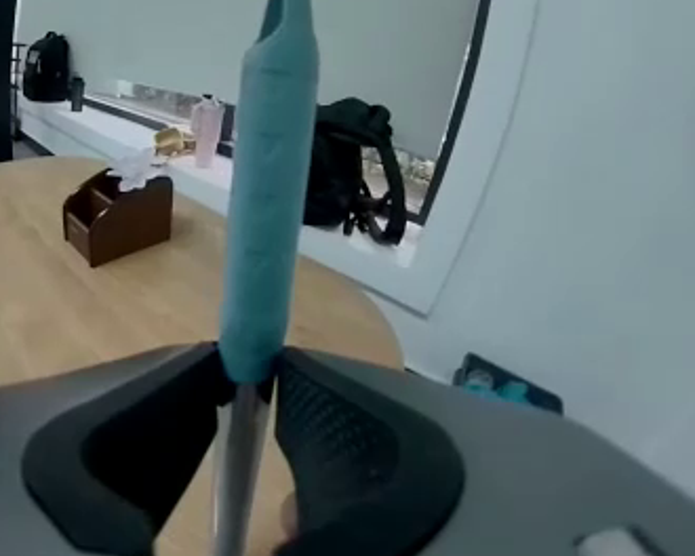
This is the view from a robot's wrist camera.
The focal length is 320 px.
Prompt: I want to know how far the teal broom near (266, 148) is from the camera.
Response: Maybe 0.078 metres.

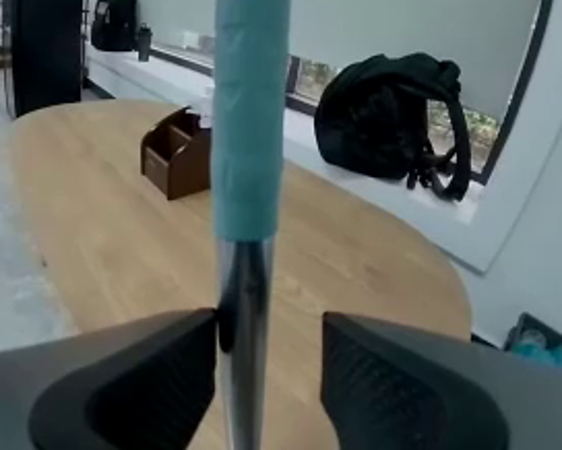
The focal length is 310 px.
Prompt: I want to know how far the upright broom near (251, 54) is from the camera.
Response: Maybe 0.076 metres.

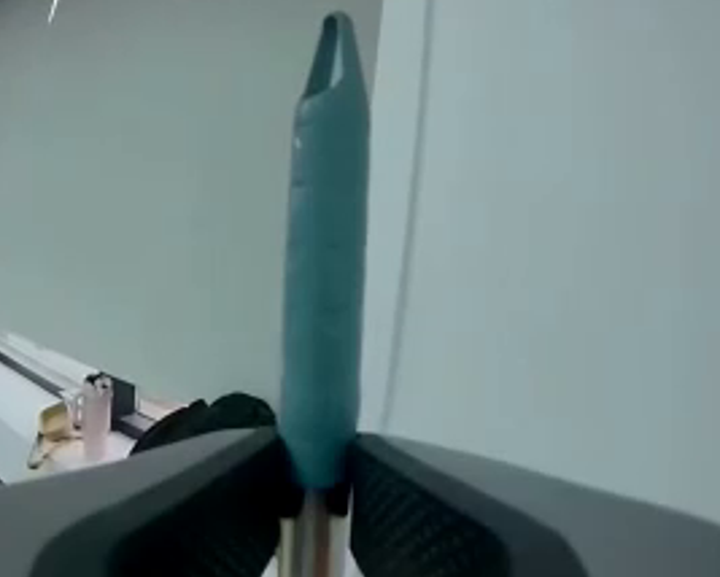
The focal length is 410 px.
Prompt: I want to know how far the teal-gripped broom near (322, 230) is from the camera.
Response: Maybe 0.094 metres.

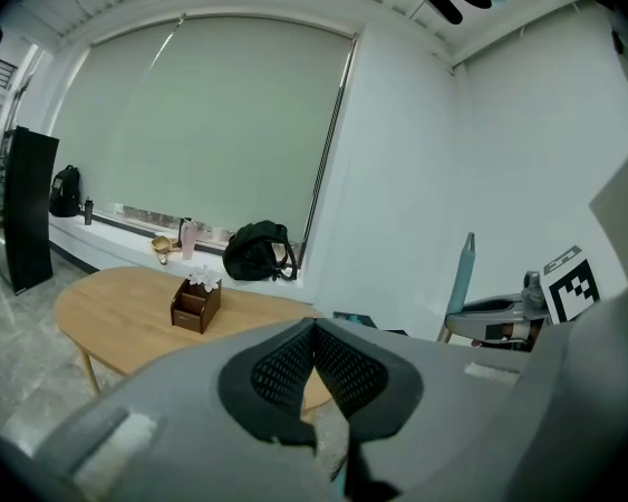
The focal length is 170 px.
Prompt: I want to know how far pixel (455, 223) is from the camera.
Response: Maybe 1.113 metres.

